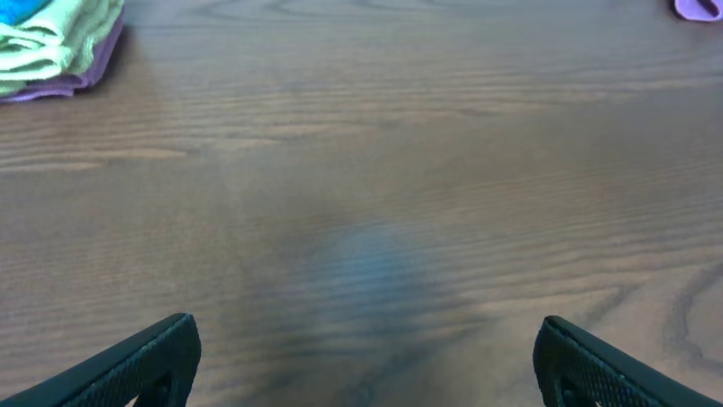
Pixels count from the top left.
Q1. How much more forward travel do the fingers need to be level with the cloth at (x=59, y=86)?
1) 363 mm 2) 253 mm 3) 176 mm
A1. 2

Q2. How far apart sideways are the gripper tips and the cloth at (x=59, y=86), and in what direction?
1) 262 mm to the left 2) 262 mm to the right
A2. 1

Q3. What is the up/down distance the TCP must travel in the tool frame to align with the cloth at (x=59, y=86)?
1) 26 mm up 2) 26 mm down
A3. 1

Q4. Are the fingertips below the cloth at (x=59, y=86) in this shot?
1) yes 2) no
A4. 1

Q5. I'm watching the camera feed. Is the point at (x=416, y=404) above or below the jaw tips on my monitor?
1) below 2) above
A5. 1

